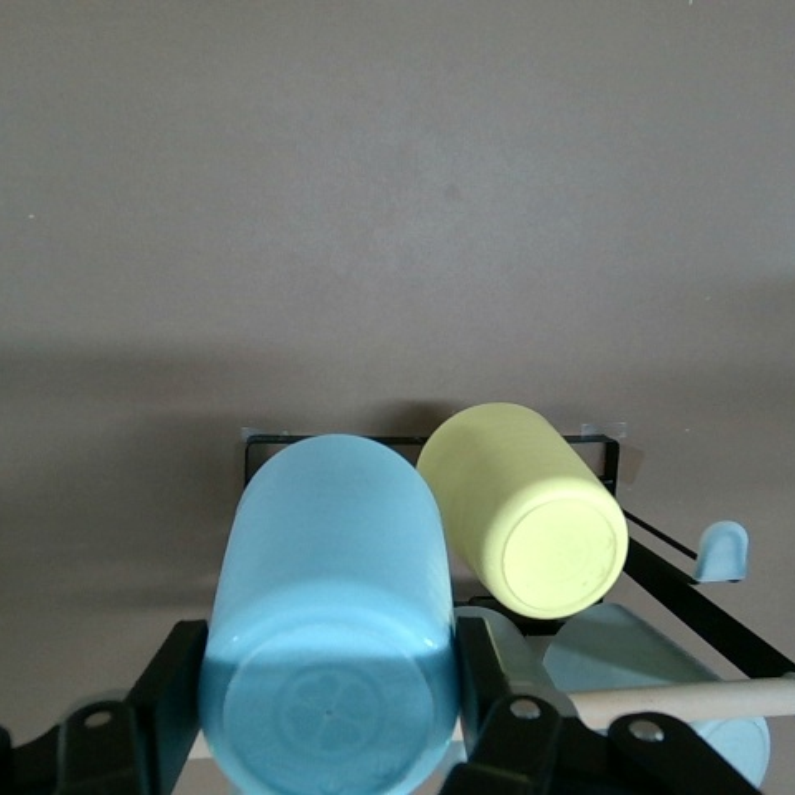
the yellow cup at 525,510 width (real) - 6.1 cm.
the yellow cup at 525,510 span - 10.1 cm.
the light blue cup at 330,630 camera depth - 12.8 cm.
